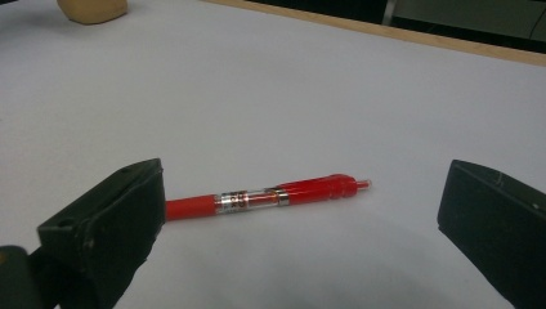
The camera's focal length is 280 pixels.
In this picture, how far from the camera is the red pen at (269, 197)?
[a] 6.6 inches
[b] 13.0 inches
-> [a] 6.6 inches
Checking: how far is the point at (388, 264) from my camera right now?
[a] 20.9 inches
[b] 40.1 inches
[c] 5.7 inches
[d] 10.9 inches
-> [c] 5.7 inches
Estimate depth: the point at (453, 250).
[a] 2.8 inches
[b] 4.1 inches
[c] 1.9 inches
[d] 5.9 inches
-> [d] 5.9 inches
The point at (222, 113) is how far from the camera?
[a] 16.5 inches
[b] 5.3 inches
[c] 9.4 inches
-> [c] 9.4 inches
